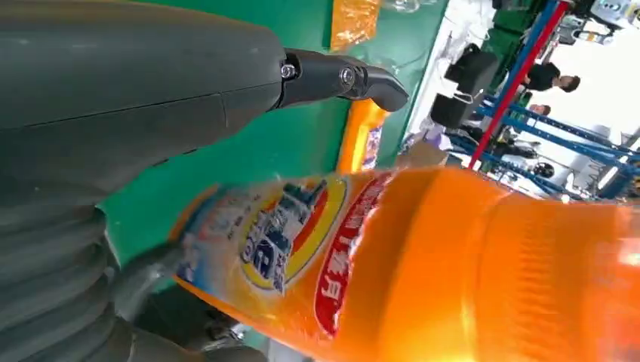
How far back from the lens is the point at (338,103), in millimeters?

The depth is 570 millimeters.

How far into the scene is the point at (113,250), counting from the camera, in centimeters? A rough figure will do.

Looks like 35 centimeters.

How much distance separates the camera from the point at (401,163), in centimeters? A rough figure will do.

Looks like 103 centimeters.

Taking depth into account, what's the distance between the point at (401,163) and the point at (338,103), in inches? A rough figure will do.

20 inches or so.

